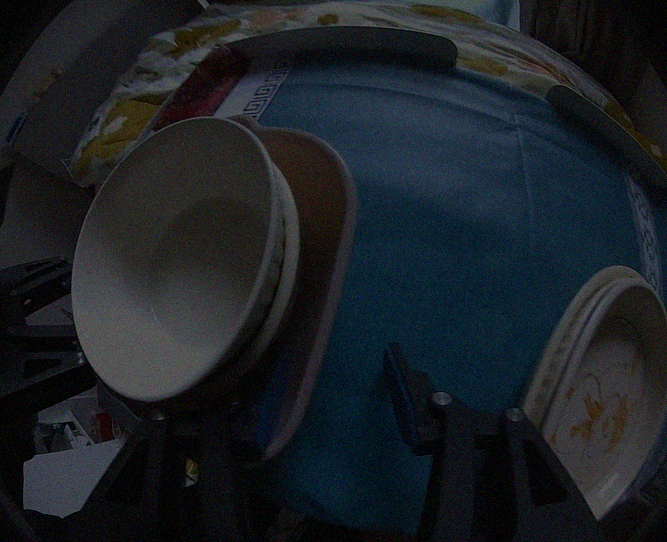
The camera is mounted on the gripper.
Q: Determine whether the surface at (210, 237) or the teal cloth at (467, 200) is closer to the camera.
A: That would be the surface at (210, 237).
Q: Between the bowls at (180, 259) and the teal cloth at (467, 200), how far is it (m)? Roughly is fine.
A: 0.17 m or so.
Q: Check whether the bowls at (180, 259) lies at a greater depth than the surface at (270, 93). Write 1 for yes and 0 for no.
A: 0
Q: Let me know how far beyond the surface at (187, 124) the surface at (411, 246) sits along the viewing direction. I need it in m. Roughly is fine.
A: 0.05 m.
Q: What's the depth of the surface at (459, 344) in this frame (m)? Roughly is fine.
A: It's about 0.12 m away.
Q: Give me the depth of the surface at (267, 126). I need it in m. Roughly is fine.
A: Somewhere near 0.17 m.
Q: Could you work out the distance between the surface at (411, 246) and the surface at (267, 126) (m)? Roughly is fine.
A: 0.15 m or so.
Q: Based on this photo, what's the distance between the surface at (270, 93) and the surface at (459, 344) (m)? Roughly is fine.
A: It comes to 0.25 m.
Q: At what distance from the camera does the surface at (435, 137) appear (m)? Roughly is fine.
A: About 0.15 m from the camera.
